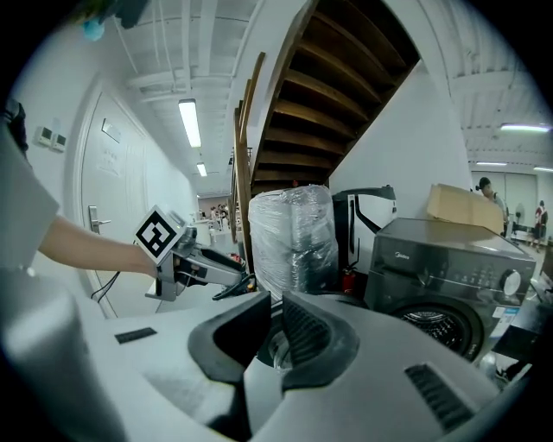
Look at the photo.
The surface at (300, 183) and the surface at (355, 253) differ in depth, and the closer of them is the surface at (355, 253).
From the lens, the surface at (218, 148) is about 2.53 meters away.
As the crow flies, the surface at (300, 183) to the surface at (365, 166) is 0.91 meters.
